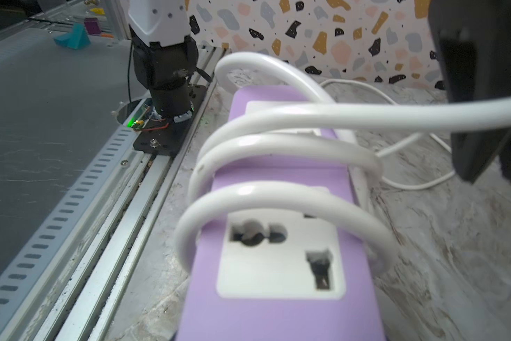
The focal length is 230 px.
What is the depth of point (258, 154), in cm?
7.1
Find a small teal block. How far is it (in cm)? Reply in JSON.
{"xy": [76, 39], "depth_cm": 56.9}
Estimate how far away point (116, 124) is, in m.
0.413
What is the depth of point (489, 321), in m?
0.266
